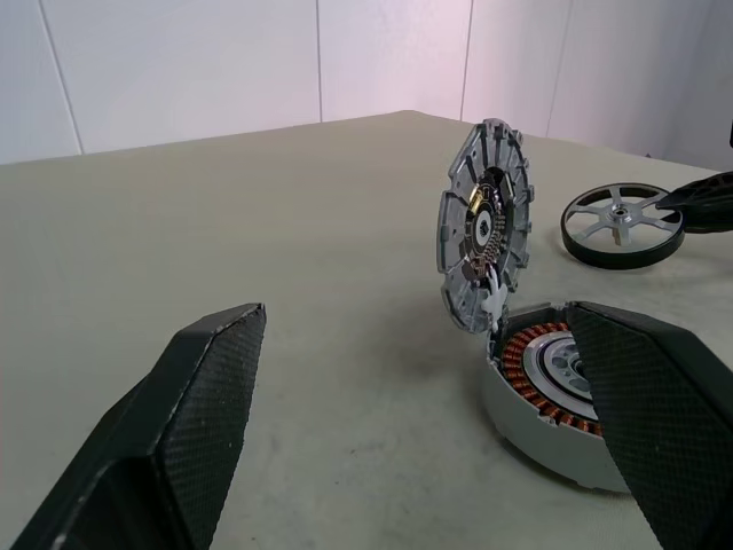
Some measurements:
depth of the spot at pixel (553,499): 16.5 cm
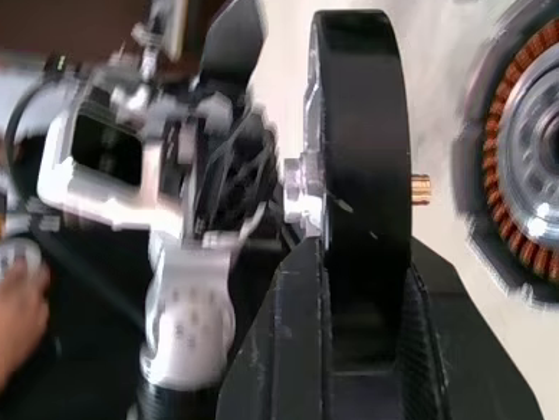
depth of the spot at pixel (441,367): 7.0 cm
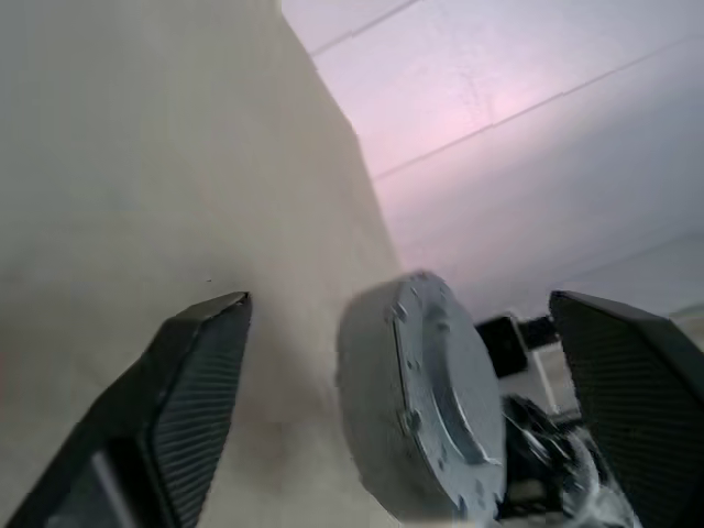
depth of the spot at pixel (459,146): 85.8 cm
